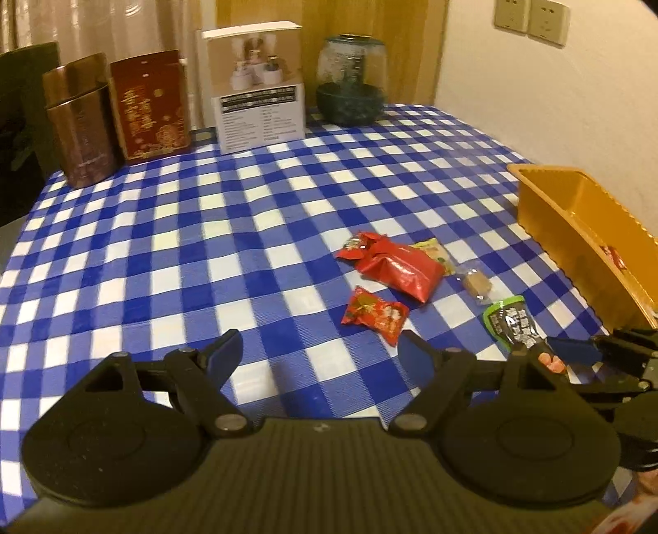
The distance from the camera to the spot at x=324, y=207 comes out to 0.33 metres.
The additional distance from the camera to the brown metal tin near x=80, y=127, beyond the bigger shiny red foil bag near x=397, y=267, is 0.07 metres.
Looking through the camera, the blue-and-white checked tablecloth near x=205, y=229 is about 0.30 metres away.
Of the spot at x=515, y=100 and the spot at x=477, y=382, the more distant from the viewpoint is the spot at x=515, y=100.
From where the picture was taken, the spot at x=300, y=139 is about 0.46 metres away.
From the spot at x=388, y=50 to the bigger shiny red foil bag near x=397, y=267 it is 0.55 metres.
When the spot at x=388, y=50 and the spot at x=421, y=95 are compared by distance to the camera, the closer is the spot at x=388, y=50.
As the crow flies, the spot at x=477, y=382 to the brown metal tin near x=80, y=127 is 0.51 metres.
